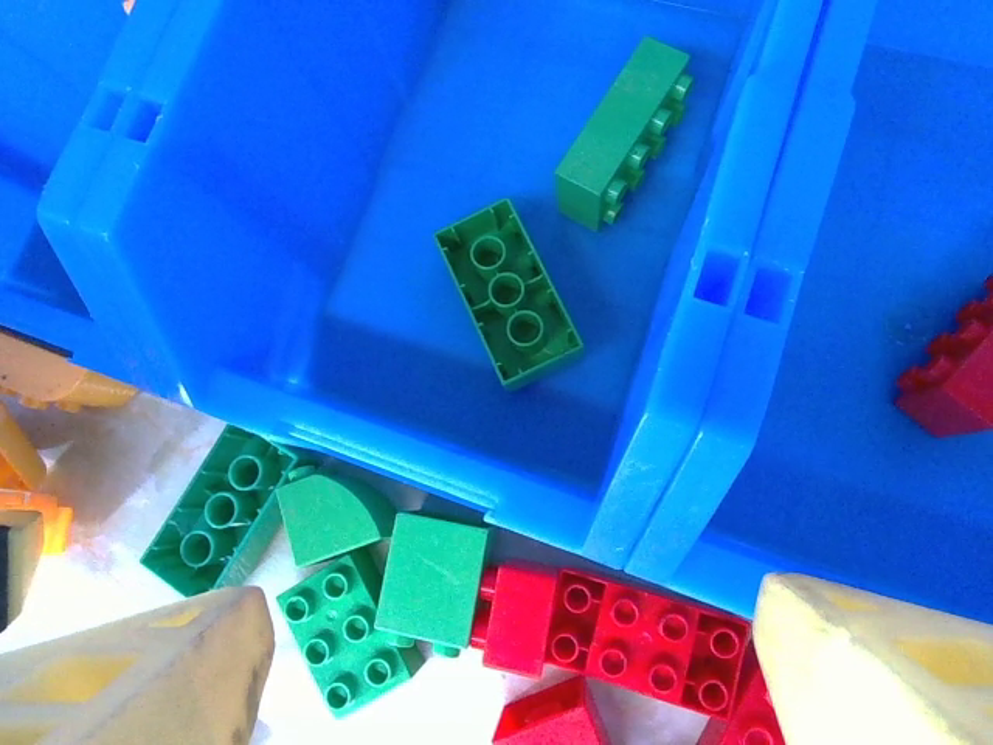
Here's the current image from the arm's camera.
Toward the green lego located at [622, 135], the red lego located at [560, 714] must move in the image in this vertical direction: up.
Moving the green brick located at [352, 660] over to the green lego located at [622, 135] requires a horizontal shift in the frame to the right.
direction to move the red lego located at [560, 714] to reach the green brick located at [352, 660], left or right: left
